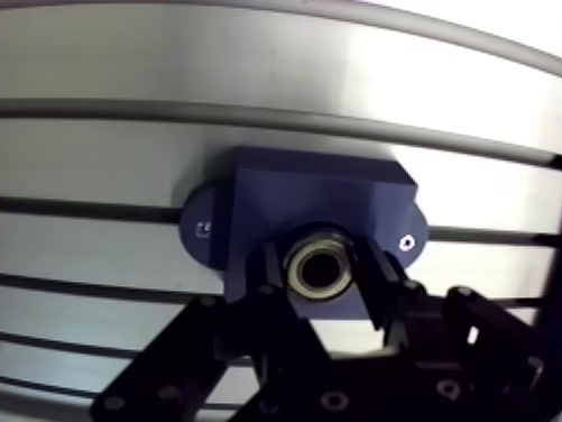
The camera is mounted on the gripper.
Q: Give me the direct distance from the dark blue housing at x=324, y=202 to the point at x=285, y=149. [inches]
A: Around 1.1 inches, point to point.
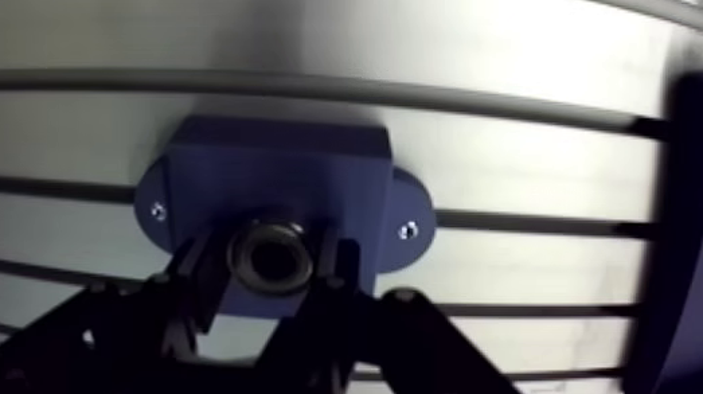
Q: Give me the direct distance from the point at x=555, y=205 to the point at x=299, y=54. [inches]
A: Around 4.7 inches, point to point.
